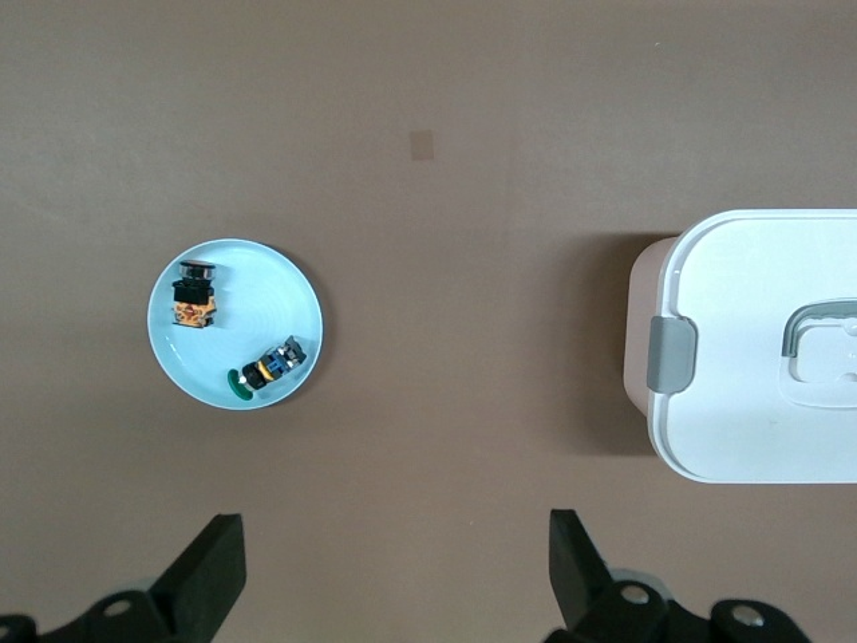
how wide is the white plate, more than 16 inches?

No.

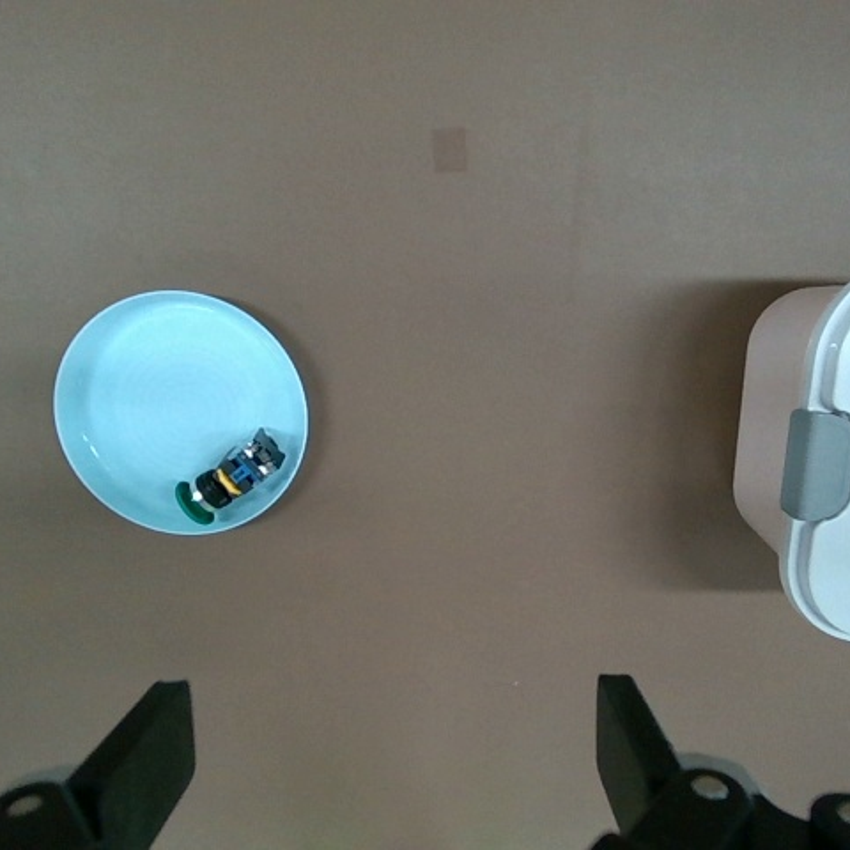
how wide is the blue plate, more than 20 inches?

No.

